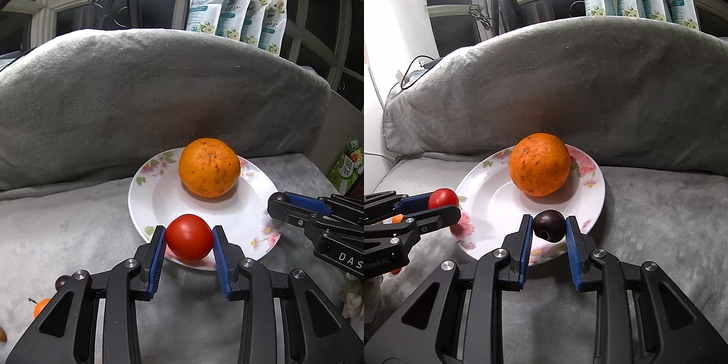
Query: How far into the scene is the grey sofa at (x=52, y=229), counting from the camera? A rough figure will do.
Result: The depth is 162 mm.
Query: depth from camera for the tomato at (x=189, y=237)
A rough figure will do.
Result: About 104 mm from the camera.
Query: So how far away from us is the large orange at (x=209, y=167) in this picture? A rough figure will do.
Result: It's 183 mm away.
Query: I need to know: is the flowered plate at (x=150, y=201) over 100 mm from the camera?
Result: Yes.
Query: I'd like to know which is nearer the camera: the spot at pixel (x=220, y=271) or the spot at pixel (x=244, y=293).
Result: Going with the spot at pixel (x=244, y=293).
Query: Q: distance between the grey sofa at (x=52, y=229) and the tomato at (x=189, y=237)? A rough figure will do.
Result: Somewhere around 176 mm.
